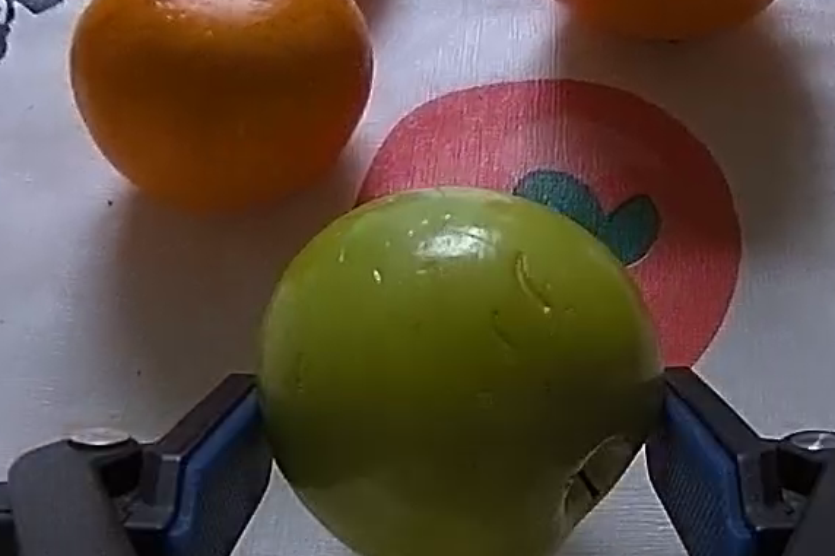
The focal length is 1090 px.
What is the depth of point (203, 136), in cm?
18.8
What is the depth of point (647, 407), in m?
0.129
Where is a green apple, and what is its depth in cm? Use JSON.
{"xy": [460, 380], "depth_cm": 11.8}
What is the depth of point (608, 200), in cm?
21.1
